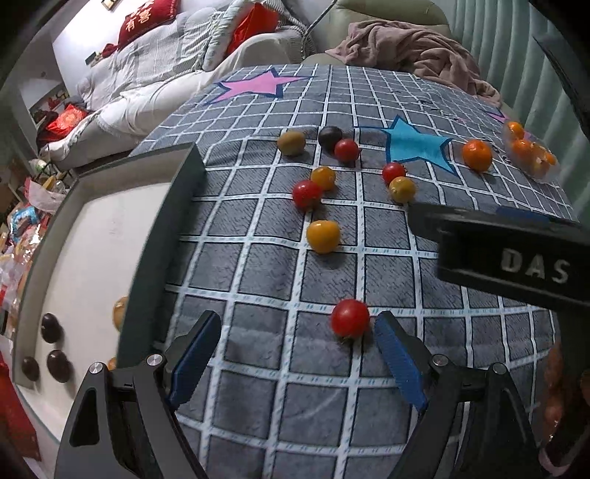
Prompt: So how far away from us is the spot at pixel column 139, row 207 in this picture (mm)? Return JSON.
Response: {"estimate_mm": 186}

Prompt: In this picture, how far from the camera is the spot at pixel column 350, row 122 (mm)? Return JSON.
Response: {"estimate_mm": 243}

Prompt: Using depth, how far is the spot at pixel column 350, row 122 from the spot at pixel column 134, row 146 (mm)? Return JSON.
Response: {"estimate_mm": 1491}

Prompt: Figure out whether the spot at pixel column 134, row 146 or the spot at pixel column 167, row 309 is nearer the camera. Return JSON.
Response: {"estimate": "spot at pixel column 167, row 309"}

Prompt: the spot at pixel column 242, row 147 or the spot at pixel column 213, row 268 nearer to camera
Return JSON.
Response: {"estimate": "spot at pixel column 213, row 268"}

Prompt: Tell me how far into the scene the spot at pixel column 102, row 228 sits, measured from the camera. Report lengths in mm. Return JSON.
Response: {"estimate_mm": 176}

Prompt: How far is the spot at pixel column 242, row 147 to the spot at pixel column 139, row 207 (mm)? Return JSON.
Response: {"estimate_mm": 124}

